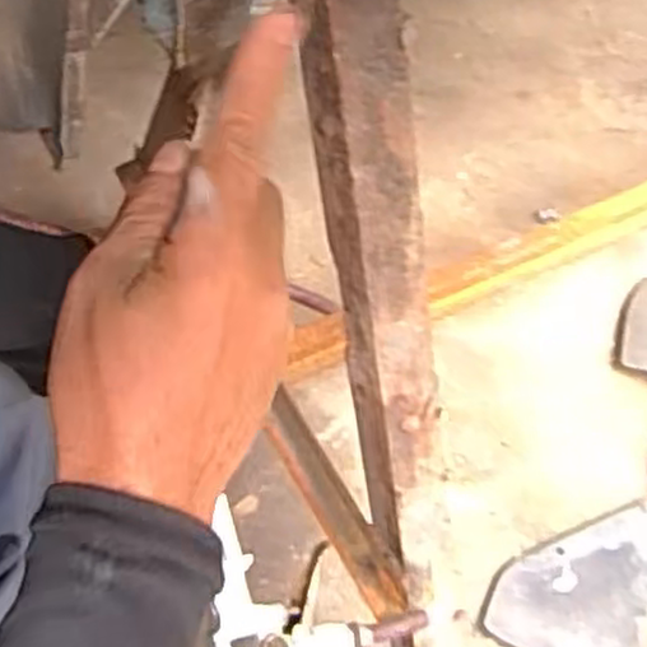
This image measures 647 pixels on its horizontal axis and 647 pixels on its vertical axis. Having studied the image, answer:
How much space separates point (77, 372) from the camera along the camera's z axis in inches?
11.11

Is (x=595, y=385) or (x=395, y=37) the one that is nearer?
(x=395, y=37)

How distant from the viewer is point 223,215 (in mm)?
280

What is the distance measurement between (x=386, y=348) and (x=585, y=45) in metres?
0.860

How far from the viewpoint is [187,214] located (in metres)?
0.281

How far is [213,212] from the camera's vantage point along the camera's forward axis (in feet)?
0.917

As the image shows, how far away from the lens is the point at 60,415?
11.22 inches

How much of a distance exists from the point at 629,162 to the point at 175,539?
37.79 inches

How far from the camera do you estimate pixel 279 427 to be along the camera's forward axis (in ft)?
2.199

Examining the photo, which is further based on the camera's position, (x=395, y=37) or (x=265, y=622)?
(x=265, y=622)

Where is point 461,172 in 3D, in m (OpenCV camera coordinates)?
(0.159, -0.174, 1.082)

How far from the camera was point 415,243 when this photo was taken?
491mm

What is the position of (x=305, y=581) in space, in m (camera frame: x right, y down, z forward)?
(-0.012, 0.161, 0.580)

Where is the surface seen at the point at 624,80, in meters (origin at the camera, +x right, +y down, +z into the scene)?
(0.382, -0.307, 1.197)

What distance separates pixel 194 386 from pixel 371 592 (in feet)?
1.282

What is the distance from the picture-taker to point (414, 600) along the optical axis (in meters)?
0.618

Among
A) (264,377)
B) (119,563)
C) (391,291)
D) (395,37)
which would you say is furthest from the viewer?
(391,291)

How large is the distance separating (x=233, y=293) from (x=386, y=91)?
0.645ft

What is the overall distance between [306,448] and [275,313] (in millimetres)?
380

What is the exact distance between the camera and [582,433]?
0.904m

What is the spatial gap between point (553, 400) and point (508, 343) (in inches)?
2.95

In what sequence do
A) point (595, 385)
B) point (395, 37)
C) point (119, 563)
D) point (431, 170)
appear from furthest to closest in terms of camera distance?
1. point (431, 170)
2. point (595, 385)
3. point (395, 37)
4. point (119, 563)

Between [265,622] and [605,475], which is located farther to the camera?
[605,475]
